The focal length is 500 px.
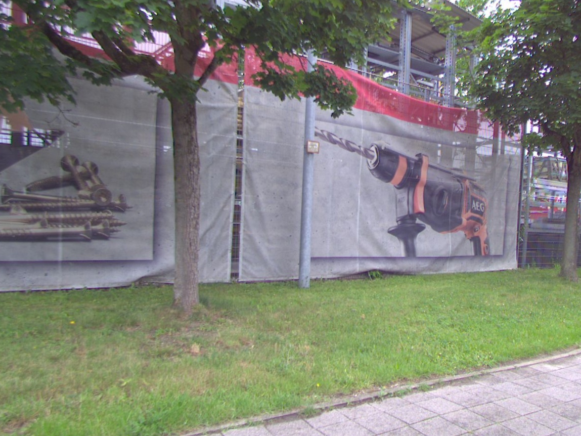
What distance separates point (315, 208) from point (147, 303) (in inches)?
153

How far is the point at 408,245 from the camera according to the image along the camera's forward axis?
10833 mm

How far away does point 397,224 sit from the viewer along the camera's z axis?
10740 mm

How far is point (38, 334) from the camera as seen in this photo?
205 inches

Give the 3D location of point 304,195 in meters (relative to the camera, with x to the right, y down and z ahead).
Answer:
(0.27, -0.38, 8.86)

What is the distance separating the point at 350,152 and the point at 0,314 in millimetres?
6448

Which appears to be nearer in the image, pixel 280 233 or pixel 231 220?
pixel 280 233

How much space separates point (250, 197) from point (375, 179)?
2827 millimetres

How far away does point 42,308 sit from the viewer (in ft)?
20.8

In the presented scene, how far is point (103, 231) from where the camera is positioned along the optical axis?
26.2 ft

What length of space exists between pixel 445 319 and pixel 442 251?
4.97m

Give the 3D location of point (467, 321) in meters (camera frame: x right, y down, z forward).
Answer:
(2.37, 1.33, 6.42)

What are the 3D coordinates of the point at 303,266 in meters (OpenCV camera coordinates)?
(0.24, 0.83, 8.92)

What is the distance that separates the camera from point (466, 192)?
11.8 m

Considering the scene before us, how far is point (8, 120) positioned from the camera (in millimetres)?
7389

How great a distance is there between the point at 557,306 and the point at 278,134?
556cm

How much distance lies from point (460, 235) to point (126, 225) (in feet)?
24.3

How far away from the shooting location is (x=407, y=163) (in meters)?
10.8

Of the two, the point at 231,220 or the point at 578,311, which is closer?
the point at 578,311

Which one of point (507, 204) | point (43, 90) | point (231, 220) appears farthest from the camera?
point (507, 204)

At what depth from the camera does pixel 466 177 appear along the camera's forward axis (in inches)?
460

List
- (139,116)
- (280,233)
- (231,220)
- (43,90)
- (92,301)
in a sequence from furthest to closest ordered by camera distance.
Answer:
(231,220)
(280,233)
(139,116)
(92,301)
(43,90)

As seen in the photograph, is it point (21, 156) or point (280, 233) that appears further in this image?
point (280, 233)
